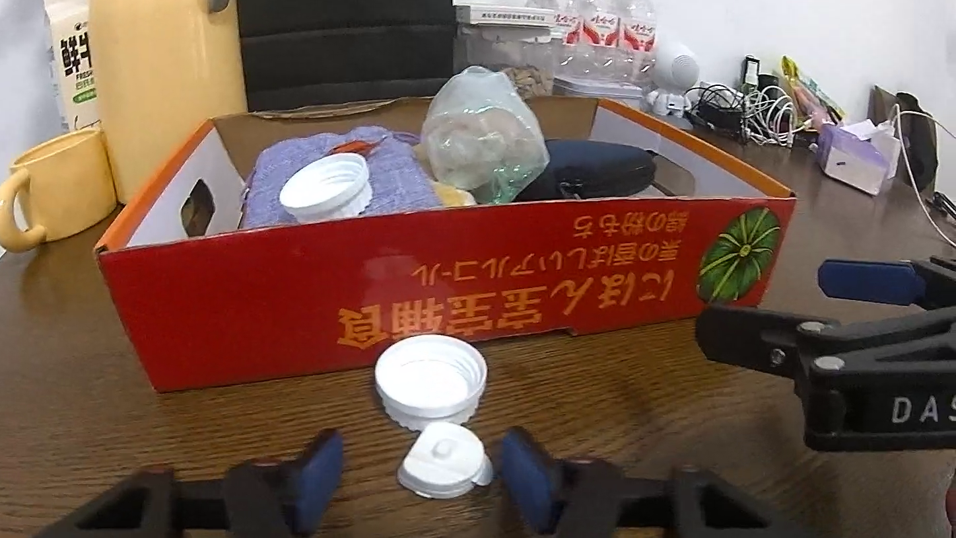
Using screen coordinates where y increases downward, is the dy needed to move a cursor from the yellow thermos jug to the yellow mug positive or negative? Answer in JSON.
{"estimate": "positive"}
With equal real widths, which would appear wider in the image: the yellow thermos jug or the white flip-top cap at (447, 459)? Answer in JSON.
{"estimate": "the white flip-top cap"}
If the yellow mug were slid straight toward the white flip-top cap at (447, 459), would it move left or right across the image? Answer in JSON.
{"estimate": "right"}
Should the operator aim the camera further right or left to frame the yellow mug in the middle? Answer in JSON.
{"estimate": "left"}
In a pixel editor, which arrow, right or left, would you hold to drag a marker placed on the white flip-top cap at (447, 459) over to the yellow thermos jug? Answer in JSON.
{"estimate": "left"}
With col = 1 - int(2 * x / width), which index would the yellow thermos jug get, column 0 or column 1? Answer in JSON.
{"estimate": "column 1"}
